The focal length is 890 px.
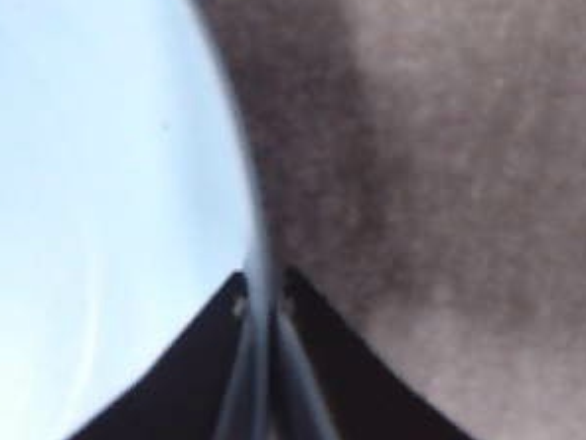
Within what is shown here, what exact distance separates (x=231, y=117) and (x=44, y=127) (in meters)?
0.037

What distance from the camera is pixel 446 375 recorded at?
0.470ft

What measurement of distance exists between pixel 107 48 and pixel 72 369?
0.057 meters

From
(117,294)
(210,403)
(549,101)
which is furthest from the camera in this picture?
(117,294)

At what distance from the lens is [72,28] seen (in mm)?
150

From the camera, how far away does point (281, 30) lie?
14.3 centimetres

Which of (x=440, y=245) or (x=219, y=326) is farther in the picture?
(x=440, y=245)

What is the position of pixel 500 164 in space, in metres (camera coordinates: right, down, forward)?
(0.031, -0.008, 0.135)

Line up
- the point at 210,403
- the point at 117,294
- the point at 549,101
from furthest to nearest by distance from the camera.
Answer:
the point at 117,294, the point at 549,101, the point at 210,403

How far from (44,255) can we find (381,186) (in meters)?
0.063

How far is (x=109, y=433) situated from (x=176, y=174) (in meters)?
0.066

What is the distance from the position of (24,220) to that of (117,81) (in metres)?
0.032

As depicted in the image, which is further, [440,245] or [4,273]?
[4,273]

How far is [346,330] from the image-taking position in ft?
0.367

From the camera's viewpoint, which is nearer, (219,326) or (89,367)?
(219,326)

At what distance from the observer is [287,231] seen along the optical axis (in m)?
0.148

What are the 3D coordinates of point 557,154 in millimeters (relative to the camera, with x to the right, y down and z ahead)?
(39, -10, 132)

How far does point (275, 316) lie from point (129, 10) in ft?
0.200

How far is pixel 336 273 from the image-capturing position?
0.480 feet

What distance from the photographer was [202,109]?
5.65 inches

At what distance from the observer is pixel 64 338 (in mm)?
160

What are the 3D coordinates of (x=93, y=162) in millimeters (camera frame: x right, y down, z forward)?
(-35, -10, 154)

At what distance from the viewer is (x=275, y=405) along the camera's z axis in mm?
119
